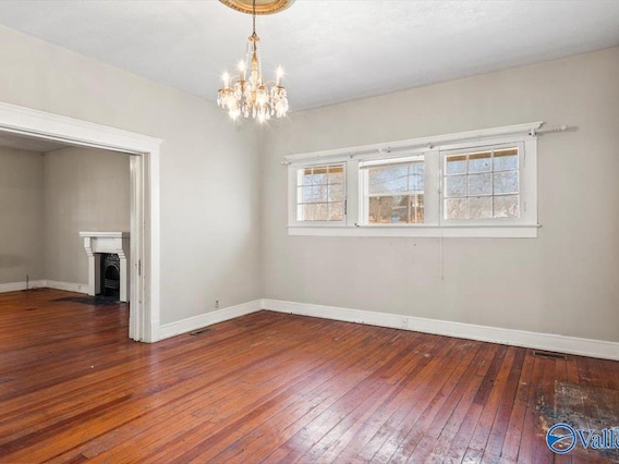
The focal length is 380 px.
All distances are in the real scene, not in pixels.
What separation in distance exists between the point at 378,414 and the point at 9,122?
12.1 ft

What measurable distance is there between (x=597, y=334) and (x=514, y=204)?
1470mm

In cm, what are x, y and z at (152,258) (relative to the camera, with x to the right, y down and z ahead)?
(-176, 30, 430)

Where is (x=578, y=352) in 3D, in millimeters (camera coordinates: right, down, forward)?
(2638, 1182, 3770)

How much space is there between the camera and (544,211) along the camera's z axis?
3.93 m

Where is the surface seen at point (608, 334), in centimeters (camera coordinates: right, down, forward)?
(285, 98, 365)

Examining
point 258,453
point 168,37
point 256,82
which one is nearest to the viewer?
point 258,453

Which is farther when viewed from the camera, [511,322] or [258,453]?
[511,322]

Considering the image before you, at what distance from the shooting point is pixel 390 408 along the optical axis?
2686mm

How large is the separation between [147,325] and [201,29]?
3.05m

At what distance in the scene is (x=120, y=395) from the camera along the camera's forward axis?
2.88 meters

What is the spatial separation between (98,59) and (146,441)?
350cm

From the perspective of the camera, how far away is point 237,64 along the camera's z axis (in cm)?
396

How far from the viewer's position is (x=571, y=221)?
12.5ft

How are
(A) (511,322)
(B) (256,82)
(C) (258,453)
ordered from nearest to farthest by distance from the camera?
(C) (258,453)
(B) (256,82)
(A) (511,322)

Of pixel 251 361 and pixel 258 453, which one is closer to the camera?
pixel 258 453

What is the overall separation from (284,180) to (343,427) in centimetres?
383

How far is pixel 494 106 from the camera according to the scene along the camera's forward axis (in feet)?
13.7

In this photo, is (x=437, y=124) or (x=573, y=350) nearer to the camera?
(x=573, y=350)

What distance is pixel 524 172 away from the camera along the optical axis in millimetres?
4009

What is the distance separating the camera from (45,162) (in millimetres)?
8289

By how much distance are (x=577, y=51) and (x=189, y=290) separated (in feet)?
15.9

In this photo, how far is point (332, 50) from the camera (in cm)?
364
